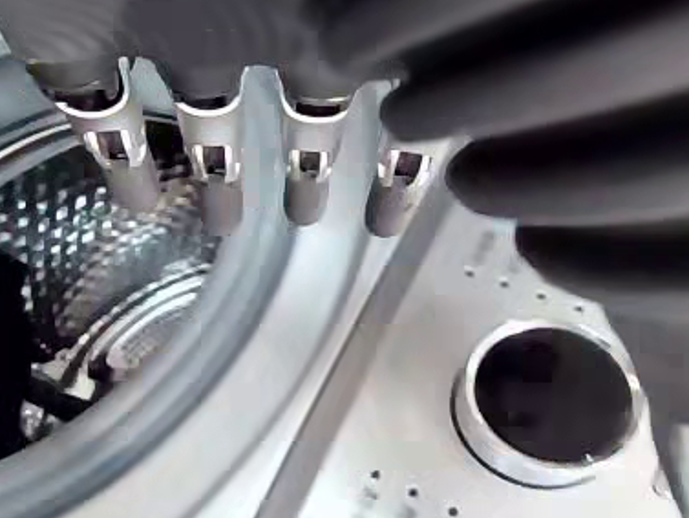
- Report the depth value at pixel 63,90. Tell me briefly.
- 10.4 cm or so.
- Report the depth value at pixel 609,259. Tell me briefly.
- 7.2 cm or so.
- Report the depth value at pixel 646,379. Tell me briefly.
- 8.2 cm or so.
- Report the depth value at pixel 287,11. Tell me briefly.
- 7.6 cm or so.
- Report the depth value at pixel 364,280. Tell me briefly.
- 21.3 cm or so.
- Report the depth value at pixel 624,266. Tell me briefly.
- 6.9 cm or so.
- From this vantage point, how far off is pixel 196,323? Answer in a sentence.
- Pixel 196,323 sits about 22.0 cm away.
